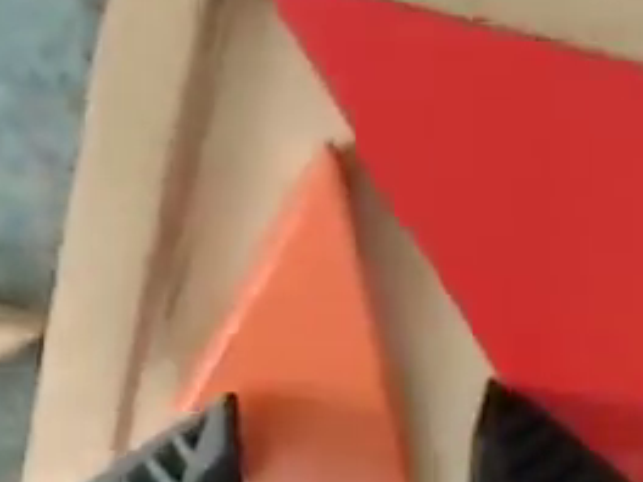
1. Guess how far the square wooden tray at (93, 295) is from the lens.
12.7cm
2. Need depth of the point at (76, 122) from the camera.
12.9cm
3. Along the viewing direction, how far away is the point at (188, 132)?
12.5cm
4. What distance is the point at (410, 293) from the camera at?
12.9cm
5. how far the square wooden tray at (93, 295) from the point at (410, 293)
3.7cm
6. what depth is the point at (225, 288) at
13.1cm
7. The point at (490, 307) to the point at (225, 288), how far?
3.2cm
